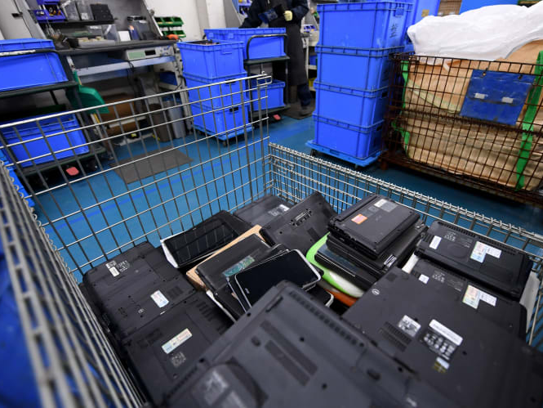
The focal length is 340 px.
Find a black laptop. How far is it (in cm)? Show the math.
Location: (477, 258)
Edges: (425, 236), (527, 280)
Apparent span = sqrt((527 - 425)**2 + (280 - 236)**2) = 111 px
Real span ~ 35.0 cm
Distance from the camera = focal length * real span / apparent span = 340 * 35.0 / 111 = 107.2 cm
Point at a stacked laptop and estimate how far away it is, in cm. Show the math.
Location: (370, 239)
Edges: (322, 265), (418, 213)
Apparent span = sqrt((418 - 322)**2 + (265 - 213)**2) = 109 px
Real span ~ 36.6 cm
Distance from the camera = focal length * real span / apparent span = 340 * 36.6 / 109 = 114.2 cm
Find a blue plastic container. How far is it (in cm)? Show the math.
Location: (363, 24)
Edges: (320, 26), (406, 23)
Apparent span = sqrt((406 - 320)**2 + (26 - 23)**2) = 86 px
Real span ~ 51.4 cm
Distance from the camera = focal length * real span / apparent span = 340 * 51.4 / 86 = 203.2 cm
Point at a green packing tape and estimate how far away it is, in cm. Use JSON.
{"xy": [531, 114], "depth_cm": 173.2}
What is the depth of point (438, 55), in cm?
191.1
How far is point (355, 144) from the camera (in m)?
2.345
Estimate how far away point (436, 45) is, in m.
1.905
